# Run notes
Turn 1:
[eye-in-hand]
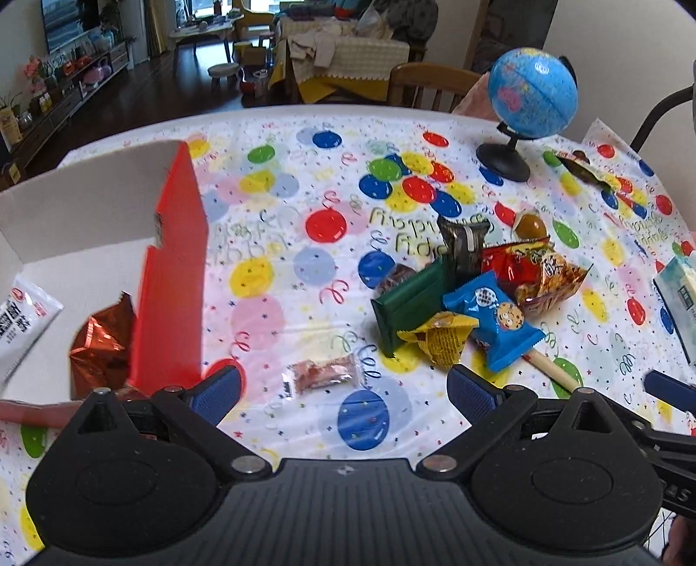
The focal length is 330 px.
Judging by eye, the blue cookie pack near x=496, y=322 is 0.244 metres from the camera.
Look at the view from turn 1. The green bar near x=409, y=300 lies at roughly 0.248 metres from the camera.
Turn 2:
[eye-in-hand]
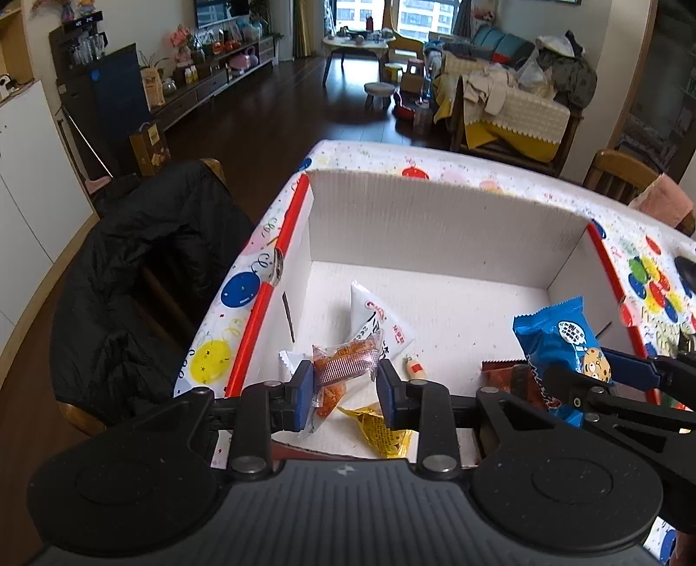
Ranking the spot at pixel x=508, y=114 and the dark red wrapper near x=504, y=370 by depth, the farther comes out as the spot at pixel x=508, y=114.
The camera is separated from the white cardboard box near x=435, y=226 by 0.287 metres.
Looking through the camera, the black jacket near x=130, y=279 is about 0.353 metres away.
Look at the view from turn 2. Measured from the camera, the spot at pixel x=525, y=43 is 1.819 metres away.
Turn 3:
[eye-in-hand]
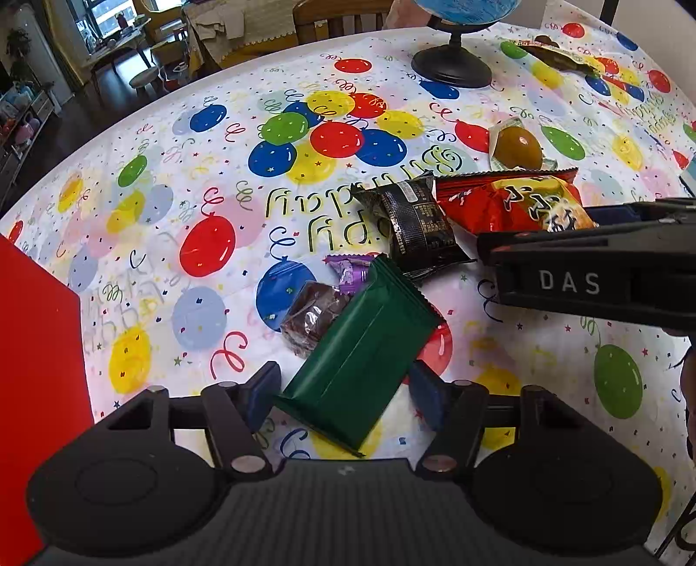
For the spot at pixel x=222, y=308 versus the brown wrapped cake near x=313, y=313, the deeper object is the spot at pixel x=222, y=308.
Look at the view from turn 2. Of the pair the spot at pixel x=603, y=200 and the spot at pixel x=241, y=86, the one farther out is the spot at pixel x=241, y=86.
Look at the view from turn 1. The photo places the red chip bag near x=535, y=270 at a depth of 0.253 metres.
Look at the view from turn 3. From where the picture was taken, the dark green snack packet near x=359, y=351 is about 0.144 metres away.
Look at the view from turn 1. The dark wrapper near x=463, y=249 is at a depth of 0.279 metres.
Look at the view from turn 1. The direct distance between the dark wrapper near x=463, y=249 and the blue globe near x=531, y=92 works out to 0.251 metres.
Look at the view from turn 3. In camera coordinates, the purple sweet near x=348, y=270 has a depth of 0.173 metres.
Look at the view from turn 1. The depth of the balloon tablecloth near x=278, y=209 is 0.338 metres.
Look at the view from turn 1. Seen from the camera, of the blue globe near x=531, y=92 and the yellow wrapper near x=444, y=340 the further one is the blue globe.
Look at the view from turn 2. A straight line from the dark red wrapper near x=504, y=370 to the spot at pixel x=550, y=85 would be 2.071 metres long.
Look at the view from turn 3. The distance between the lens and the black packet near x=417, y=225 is 0.169 metres.
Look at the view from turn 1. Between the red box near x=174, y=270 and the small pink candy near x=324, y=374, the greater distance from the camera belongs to the small pink candy.
